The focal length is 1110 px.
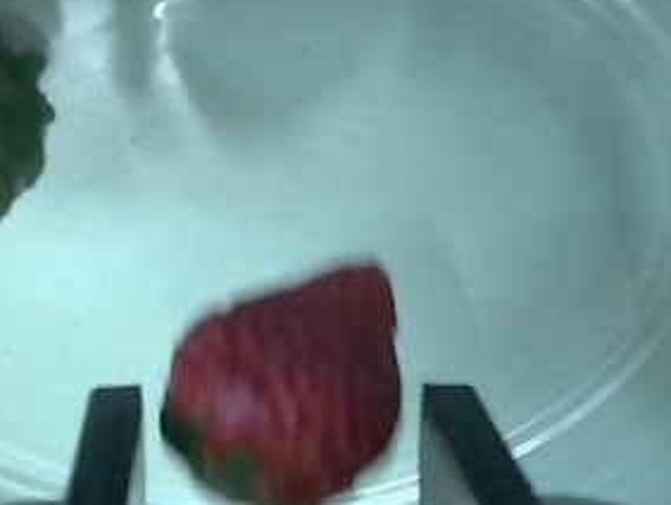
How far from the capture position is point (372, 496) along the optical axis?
9.79 inches

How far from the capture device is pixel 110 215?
181mm

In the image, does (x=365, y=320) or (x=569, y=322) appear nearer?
(x=365, y=320)

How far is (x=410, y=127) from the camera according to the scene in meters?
0.174

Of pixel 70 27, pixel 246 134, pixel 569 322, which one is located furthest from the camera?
pixel 569 322

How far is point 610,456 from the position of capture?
0.233 m

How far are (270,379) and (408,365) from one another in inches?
2.93

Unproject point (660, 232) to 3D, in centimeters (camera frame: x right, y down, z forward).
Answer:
(5.4, -0.4, 19.4)

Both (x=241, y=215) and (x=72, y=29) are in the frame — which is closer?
(x=72, y=29)

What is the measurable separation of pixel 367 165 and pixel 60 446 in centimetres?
9.4

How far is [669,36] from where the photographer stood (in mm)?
156

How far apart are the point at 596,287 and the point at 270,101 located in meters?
0.074

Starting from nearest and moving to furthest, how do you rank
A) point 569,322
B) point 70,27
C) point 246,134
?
1. point 70,27
2. point 246,134
3. point 569,322

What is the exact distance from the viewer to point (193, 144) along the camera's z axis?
172 mm

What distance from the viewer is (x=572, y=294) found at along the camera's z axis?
207mm

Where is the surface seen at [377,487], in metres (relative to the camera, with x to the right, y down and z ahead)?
(0.009, 0.050, 0.247)

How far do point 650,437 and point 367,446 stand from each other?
3.66 inches

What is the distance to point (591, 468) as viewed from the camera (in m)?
0.235

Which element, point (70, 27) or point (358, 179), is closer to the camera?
point (70, 27)

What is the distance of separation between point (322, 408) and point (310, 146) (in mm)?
45

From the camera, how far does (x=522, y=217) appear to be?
0.191 m

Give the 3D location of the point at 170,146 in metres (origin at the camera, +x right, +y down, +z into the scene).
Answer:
(-0.026, -0.016, 0.172)
